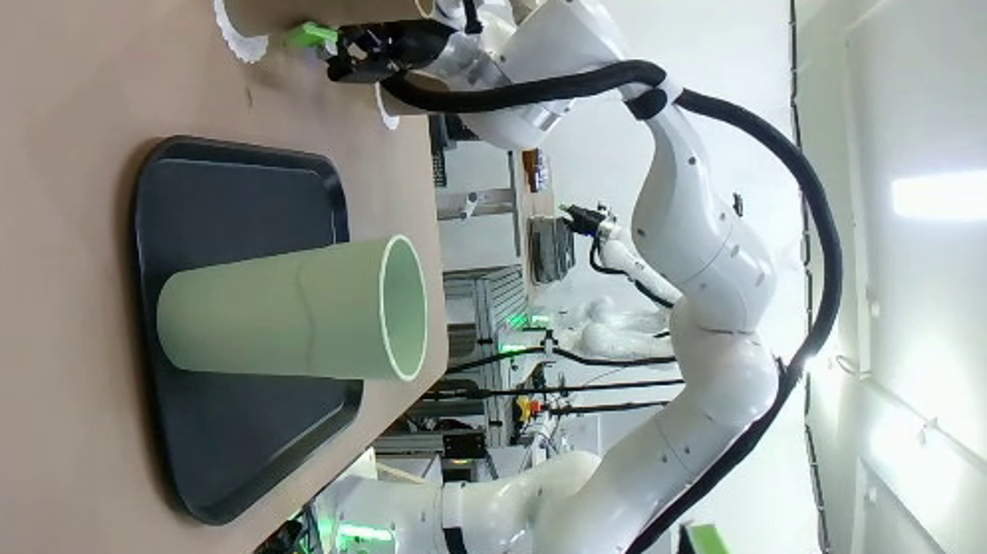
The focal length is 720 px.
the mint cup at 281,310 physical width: 73 millimetres
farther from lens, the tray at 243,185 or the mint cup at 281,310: the tray
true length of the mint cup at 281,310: 177 millimetres
